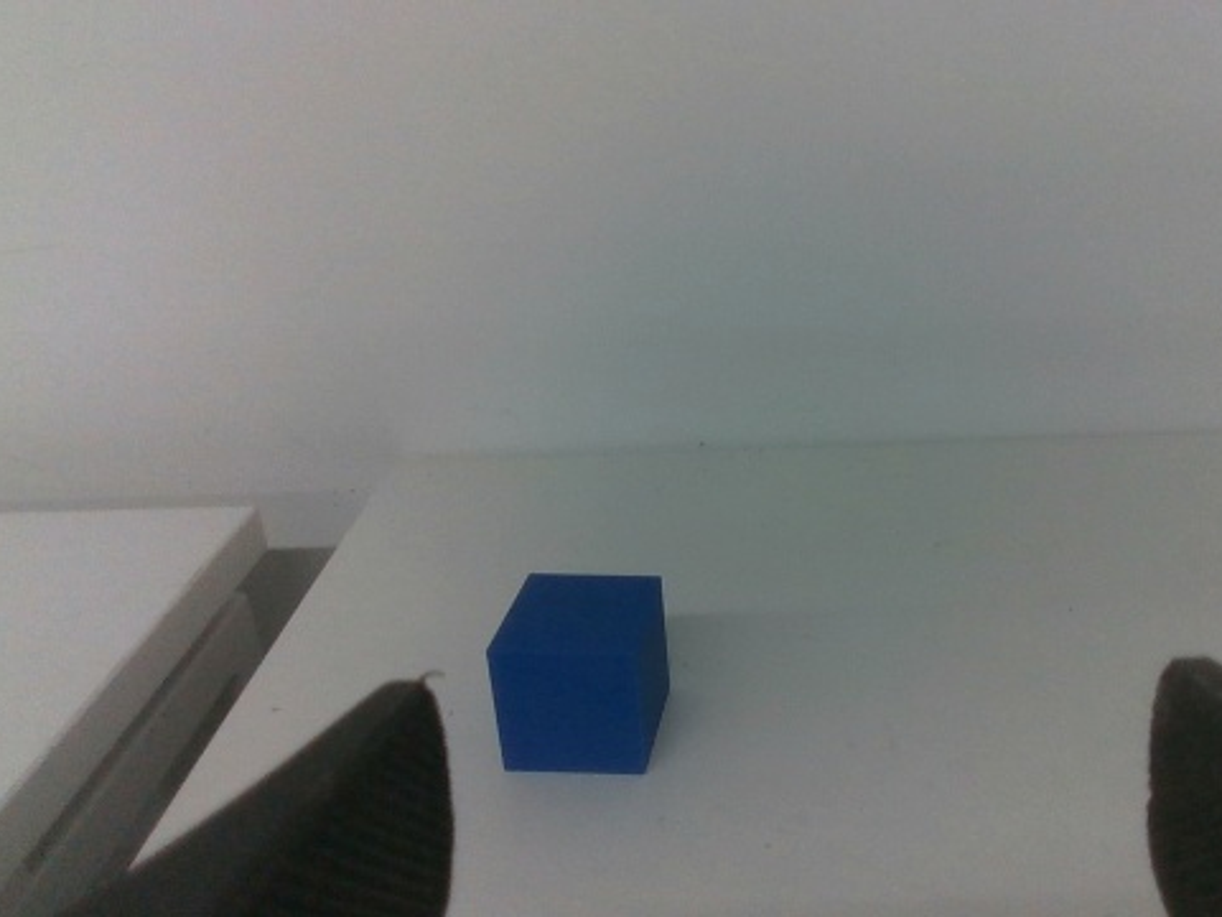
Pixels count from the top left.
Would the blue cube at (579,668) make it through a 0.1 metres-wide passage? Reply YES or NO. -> YES
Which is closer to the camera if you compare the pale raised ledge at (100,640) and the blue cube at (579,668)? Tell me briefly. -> Going with the blue cube.
